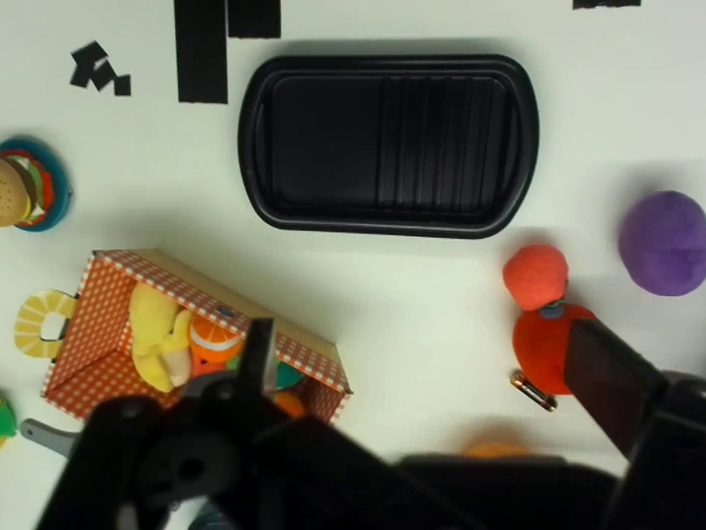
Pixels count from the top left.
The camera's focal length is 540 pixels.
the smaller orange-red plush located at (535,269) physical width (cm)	5
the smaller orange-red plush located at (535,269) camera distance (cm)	46
